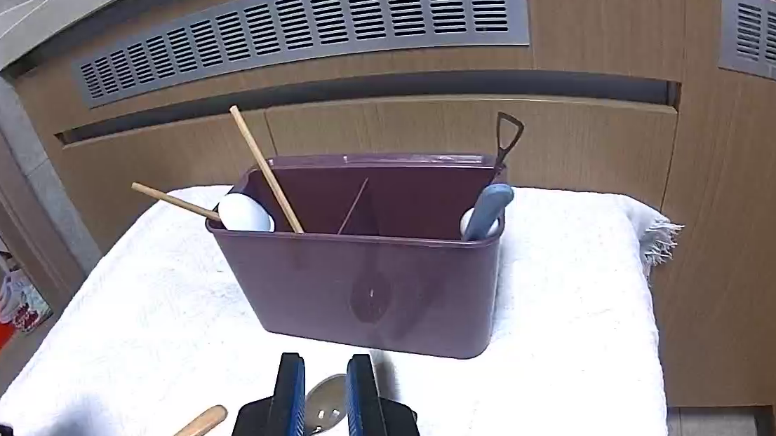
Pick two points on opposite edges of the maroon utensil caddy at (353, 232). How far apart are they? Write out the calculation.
True size ≈ 13.2 cm
Edge pixels: (340, 342), (363, 155)
Size in pixels = sqrt((363 - 340)^2 + (342 - 155)^2) = 188 px
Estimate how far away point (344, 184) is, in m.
0.305
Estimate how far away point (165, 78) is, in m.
0.483
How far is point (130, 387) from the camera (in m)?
0.324
